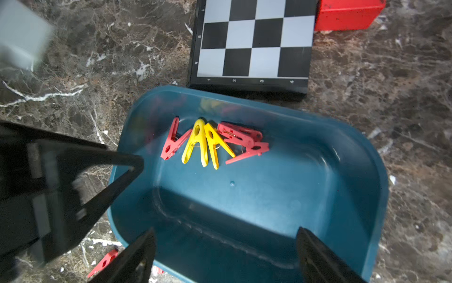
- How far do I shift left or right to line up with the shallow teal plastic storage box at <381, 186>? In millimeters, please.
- right by 116 mm
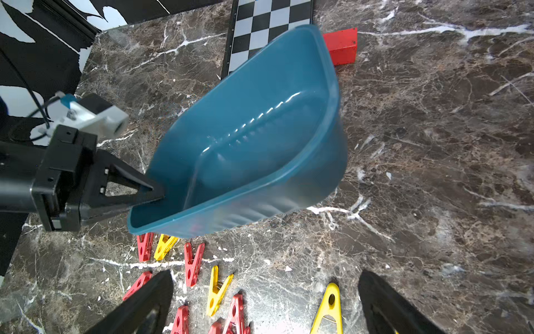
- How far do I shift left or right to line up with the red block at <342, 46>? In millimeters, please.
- right by 104 mm
